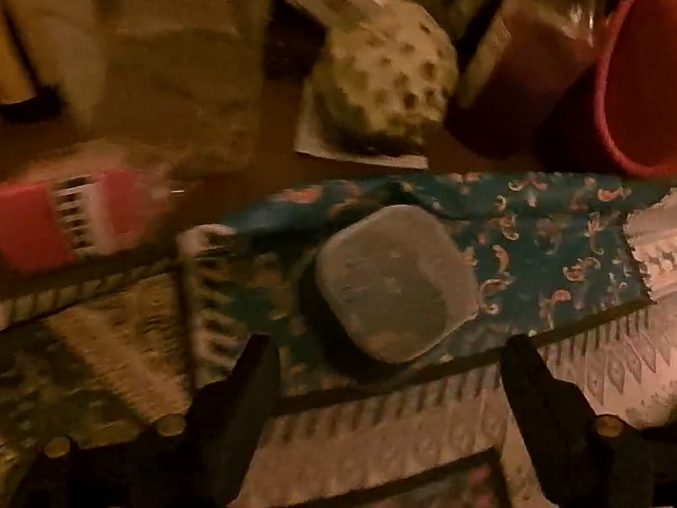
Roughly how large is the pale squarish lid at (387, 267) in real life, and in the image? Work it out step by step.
True size ≈ 5.6 cm
Endpoints: (356, 222), (439, 343)
Apparent size = sqrt((439 - 356)^2 + (343 - 222)^2) = 147 px
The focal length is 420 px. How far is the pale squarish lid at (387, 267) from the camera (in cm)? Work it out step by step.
Depth = focal length * true size / apparent size = 420 * 5.6 / 147 = 16.0 cm
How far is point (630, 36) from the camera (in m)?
0.164
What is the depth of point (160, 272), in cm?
16.8
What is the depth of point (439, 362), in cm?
18.6
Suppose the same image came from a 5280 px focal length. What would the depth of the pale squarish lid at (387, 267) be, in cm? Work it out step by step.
Depth = focal length * true size / apparent size = 5280 * 5.6 / 147 = 201.1 cm
